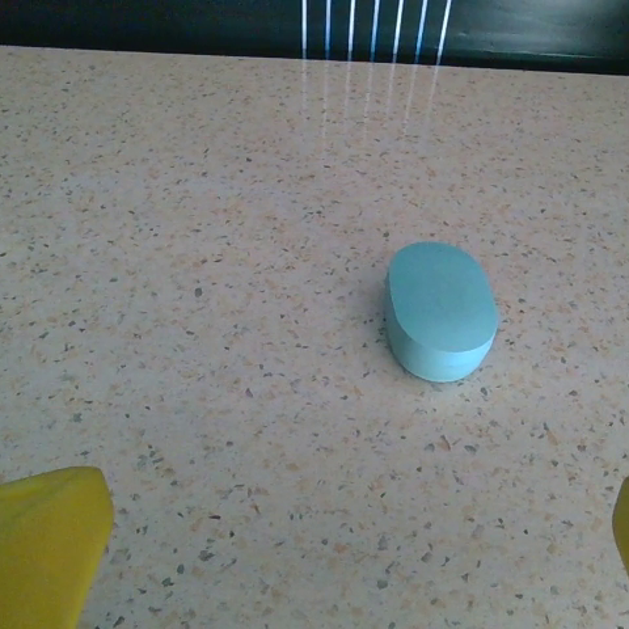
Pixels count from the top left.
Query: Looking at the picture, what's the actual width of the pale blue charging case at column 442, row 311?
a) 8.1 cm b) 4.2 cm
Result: b) 4.2 cm
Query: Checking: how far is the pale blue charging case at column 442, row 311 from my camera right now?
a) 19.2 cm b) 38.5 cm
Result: a) 19.2 cm
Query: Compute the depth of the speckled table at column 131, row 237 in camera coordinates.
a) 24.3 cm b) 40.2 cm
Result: a) 24.3 cm
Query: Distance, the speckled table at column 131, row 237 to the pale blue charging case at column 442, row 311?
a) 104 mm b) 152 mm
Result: b) 152 mm
